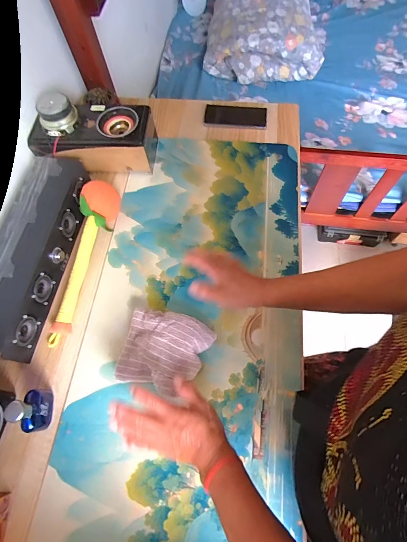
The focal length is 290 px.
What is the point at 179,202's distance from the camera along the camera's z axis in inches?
25.96

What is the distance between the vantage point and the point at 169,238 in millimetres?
620

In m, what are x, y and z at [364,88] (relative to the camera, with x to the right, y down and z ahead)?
(0.785, -0.894, 1.424)

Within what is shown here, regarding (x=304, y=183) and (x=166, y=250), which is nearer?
(x=166, y=250)

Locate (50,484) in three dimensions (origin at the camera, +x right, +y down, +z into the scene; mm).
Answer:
(-234, 327, 445)

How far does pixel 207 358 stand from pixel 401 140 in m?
1.338

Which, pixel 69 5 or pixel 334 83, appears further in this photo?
pixel 334 83

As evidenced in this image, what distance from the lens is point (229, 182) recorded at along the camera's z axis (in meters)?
0.671

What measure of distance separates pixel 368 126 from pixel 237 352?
132.7 centimetres

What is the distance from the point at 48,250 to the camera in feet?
1.849

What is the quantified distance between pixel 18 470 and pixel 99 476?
135mm

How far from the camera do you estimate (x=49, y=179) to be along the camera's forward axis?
59.4 cm

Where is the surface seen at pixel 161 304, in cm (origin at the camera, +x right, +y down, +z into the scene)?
(-8.0, 6.4, 55.9)

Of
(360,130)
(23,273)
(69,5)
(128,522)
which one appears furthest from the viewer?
(360,130)

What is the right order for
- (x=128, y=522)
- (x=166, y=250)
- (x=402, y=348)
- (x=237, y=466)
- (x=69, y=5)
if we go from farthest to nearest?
(x=69, y=5), (x=166, y=250), (x=128, y=522), (x=237, y=466), (x=402, y=348)

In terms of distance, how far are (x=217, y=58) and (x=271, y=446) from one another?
1647 mm

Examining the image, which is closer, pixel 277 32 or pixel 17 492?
pixel 17 492

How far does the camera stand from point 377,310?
38.4 centimetres

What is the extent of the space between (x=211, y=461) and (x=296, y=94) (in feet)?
5.280

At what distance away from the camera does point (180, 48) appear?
5.588 ft

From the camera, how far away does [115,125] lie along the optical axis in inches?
25.97

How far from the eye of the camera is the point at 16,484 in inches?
17.88

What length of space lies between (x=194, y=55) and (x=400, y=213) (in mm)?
1351
